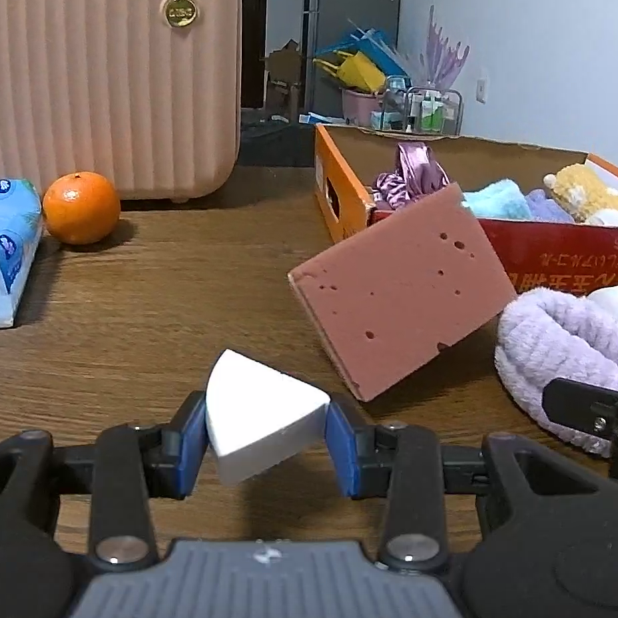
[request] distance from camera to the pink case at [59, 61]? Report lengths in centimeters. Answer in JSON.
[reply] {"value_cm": 36.6}
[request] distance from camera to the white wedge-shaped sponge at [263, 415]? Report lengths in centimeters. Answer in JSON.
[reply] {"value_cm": 14.0}
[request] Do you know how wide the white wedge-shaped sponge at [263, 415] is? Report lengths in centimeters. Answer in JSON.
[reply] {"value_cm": 3.2}
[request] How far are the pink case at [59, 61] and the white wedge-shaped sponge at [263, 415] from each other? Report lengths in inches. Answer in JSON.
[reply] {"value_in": 14.3}
